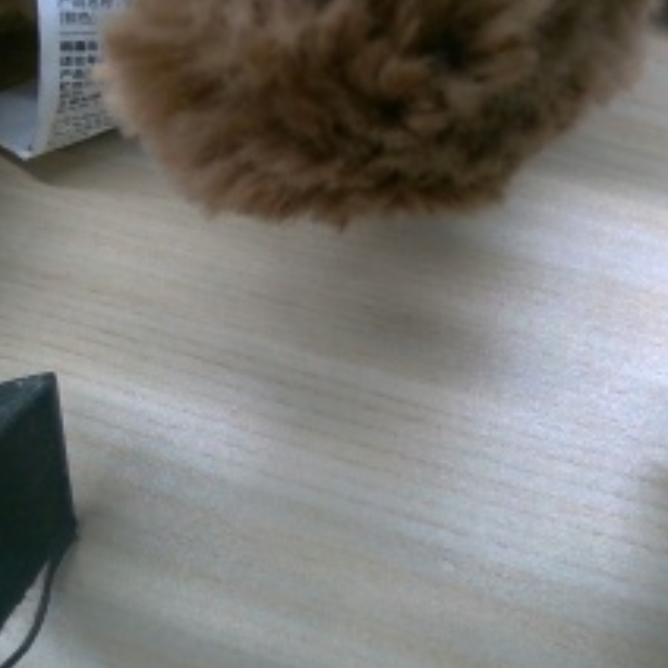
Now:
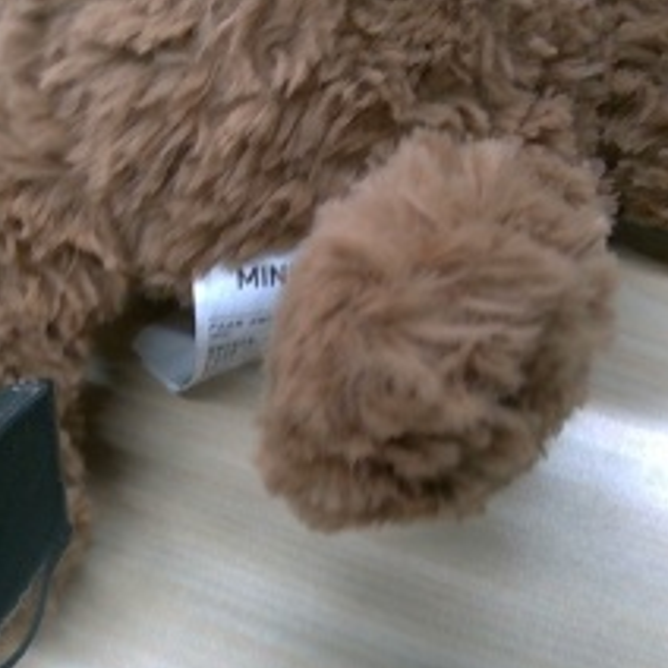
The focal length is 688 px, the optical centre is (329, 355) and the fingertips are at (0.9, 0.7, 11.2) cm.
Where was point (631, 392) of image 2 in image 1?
[645, 168]
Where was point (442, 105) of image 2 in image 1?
out of view
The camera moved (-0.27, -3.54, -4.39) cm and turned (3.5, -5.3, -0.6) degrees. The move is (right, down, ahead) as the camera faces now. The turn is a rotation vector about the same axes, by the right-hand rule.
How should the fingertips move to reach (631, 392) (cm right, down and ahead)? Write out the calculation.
Same point in image 1: (645, 168)
Lens distortion: small
With the camera's turn undone = (645, 168) rotated by (-3.5, 5.3, 0.6) degrees = (722, 208)
Parallax in y = 208 − 392 = -184 px
Pixels from centre = 208 − 355 = -147 px
Depth = (focal length × move down − pixels from centre × move ahead) / parallax = (688 × (-3.54) − (-147) × (-4.39)) / (-184) = (-2435.52 − 645.33) / (-184) = -3080.85 / (-184) = 16.7 cm
Right of the camera = (x − centre x) × depth / focal length = (631 − 329) × 16.7 / 688 = 7.3 cm
Down from the camera = (y − centre y) × depth / focal length = (392 − 355) × 16.7 / 688 = 0.9 cm
Offset = (right, down, depth) − fingertips = (7.3, 0.9, 16.7) − (0.9, 0.7, 11.2) = (6.4, 0.2, 5.5) cm
Between the fingers? no
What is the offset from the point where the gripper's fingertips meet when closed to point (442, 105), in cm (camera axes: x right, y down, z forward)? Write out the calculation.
Same point in image 1: out of view, so can't triangulate
Estimated depth ≈ 14.0 cm
Right of the camera = (x − centre x) × depth / focal length = (442 − 329) × 14.0 / 688 = 2.3 cm
Down from the camera = (y − centre y) × depth / focal length = (105 − 355) × 14.0 / 688 = -5.1 cm
Offset = (right, down, depth) − fingertips = (2.3, -5.1, 14.0) − (0.9, 0.7, 11.2) = (1.4, -5.8, 2.8) cm
Between the fingers? no
